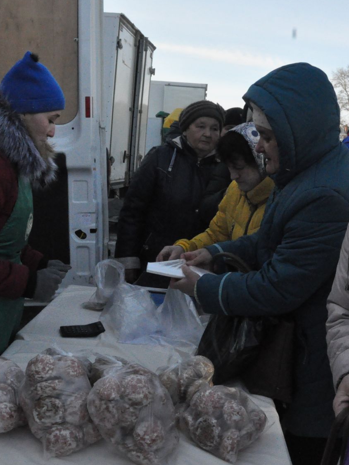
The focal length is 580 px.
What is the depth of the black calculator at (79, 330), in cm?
227.7
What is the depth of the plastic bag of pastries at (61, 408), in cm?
143.0
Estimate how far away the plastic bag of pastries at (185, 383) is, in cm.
165.3
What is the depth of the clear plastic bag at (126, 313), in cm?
237.1
